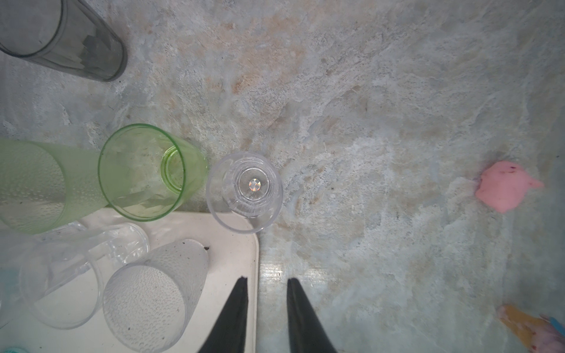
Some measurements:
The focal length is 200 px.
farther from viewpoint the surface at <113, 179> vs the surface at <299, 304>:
The surface at <113, 179>.
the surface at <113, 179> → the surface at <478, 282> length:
39.3 cm.
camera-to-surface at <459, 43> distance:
21.0 cm.
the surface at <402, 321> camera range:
23.4 cm.
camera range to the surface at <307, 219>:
23.3 cm.
